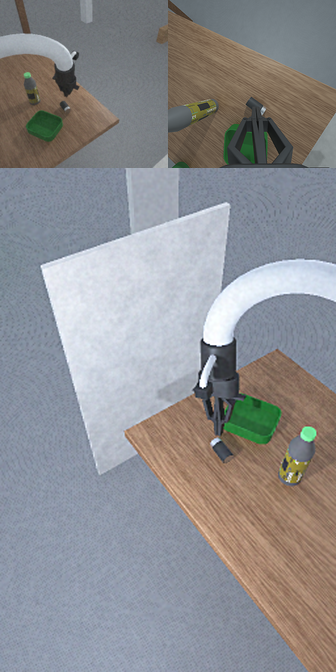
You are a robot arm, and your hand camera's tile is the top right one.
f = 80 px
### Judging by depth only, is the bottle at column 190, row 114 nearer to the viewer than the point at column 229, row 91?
Yes

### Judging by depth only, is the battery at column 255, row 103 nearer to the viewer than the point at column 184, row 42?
Yes

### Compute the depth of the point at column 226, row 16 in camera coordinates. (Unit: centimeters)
About 103.0 cm

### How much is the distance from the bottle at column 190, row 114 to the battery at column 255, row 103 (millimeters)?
About 172 mm

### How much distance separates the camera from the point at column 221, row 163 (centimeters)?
About 29.1 cm

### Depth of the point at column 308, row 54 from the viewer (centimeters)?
About 82.5 cm

